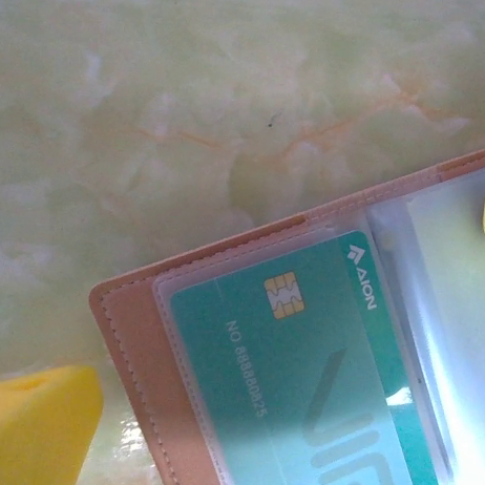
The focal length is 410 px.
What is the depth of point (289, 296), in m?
0.108
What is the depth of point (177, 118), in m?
0.110
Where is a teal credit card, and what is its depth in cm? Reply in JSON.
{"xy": [289, 335], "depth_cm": 10.9}
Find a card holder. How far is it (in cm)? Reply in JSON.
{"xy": [146, 342], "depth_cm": 10.4}
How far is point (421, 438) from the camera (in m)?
0.120
